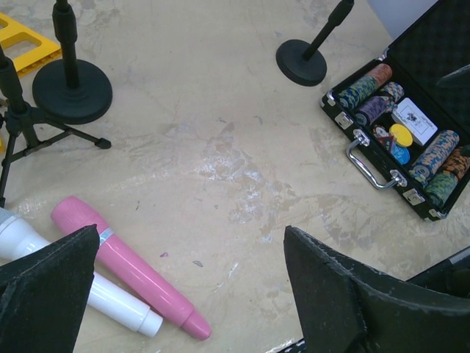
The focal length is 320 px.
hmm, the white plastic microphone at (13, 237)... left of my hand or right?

Left.

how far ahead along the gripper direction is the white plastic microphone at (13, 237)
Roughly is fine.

Roughly 96 mm.

